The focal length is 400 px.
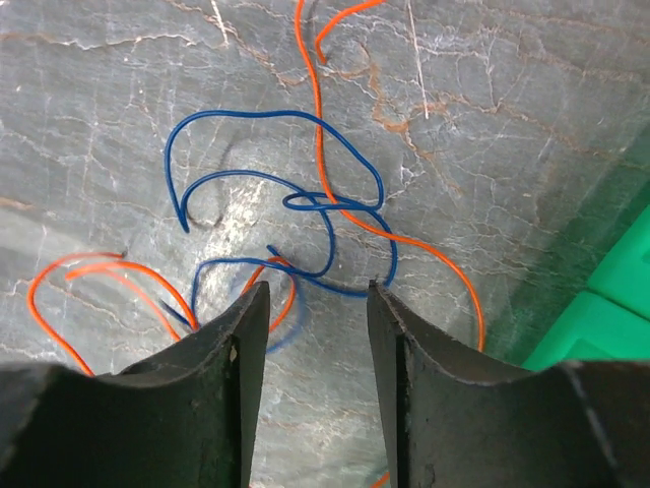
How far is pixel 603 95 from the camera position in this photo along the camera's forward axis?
0.16 m

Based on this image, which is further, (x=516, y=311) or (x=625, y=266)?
(x=516, y=311)

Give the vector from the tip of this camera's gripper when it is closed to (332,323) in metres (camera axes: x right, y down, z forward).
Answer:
(0.006, 0.016, 0.023)

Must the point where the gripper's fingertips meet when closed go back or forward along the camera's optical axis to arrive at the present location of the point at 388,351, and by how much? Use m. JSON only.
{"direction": "back", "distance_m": 0.040}

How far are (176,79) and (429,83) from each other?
107 millimetres

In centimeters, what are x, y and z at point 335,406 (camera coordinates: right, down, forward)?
(0.5, 7.1, 17.5)

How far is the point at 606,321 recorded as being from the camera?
12.7 cm

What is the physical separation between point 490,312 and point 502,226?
0.120ft

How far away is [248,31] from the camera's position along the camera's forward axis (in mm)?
165

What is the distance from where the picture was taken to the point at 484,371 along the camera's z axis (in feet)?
0.23

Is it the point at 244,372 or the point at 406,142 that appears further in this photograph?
the point at 406,142

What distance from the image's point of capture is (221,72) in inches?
6.59

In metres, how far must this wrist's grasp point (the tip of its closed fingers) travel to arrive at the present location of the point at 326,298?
0.02

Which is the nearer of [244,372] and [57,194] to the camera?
[244,372]

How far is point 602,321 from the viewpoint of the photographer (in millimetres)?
128

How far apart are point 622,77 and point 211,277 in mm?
187

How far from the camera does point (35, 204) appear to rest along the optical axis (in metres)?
0.18

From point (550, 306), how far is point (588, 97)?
0.282 feet

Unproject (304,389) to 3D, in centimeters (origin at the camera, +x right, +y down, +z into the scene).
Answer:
(-0.8, 6.4, 17.6)

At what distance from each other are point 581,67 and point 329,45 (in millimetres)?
101

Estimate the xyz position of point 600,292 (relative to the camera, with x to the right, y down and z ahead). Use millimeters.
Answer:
(94, 16, 133)

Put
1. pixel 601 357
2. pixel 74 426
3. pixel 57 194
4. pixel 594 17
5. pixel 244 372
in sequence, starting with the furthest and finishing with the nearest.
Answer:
pixel 57 194
pixel 594 17
pixel 601 357
pixel 244 372
pixel 74 426

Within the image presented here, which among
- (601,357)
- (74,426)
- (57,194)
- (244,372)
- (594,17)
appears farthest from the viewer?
(57,194)

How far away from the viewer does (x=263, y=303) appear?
138 mm

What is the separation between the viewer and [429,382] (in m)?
0.07

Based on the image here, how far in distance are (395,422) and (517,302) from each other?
0.303ft

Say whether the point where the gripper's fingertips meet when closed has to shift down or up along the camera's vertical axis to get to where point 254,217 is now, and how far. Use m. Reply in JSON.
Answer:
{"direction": "up", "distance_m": 0.030}
